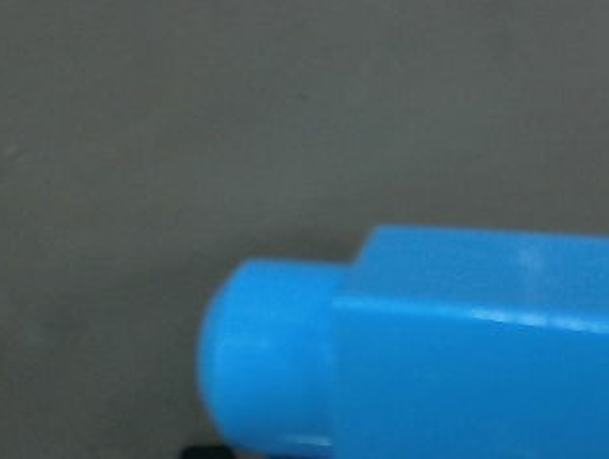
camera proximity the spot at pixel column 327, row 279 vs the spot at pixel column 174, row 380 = the spot at pixel column 327, row 279
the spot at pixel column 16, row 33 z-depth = 134 mm
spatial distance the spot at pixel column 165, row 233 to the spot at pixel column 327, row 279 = 32 mm
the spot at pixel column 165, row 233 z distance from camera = 151 mm
